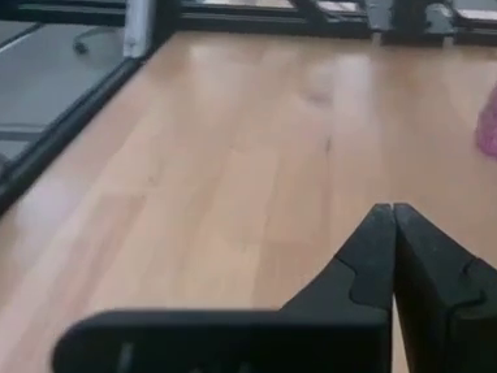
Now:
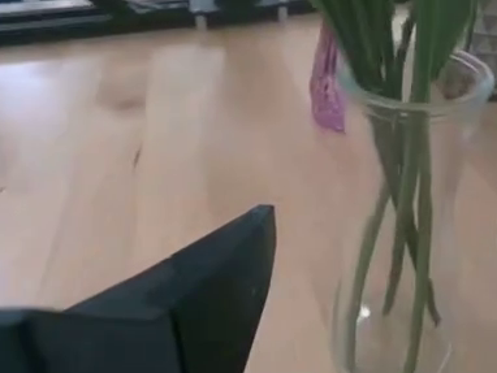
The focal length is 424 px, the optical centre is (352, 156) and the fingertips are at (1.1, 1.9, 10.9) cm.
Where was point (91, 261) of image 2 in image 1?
[299, 221]
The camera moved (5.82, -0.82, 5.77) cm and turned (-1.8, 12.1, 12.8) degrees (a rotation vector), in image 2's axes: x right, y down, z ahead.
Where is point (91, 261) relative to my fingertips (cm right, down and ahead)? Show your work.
In image 1: (299, 221)
Lens distortion: small
With the camera's turn undone = (299, 221) rotated by (1.8, -12.1, -12.8) degrees = (221, 231)
Parallax in x = 221 - 91 = 130 px
Pixels from centre = 221 - 352 = -131 px
Depth = (focal length * move right - pixels from centre * move ahead) / parallax = (424 * 5.82 - (-131) * 5.77) / 130 = (2467.68 - (-755.87)) / 130 = 3223.55 / 130 = 24.8 cm
Right of the camera: about -15.4 cm
Down from the camera: about 6.3 cm
Offset = (right, down, depth) - fingertips = (-15.4, 6.3, 24.8) - (1.1, 1.9, 10.9) = (-16.5, 4.4, 13.9) cm
Would closing now pinch that exact spot? no
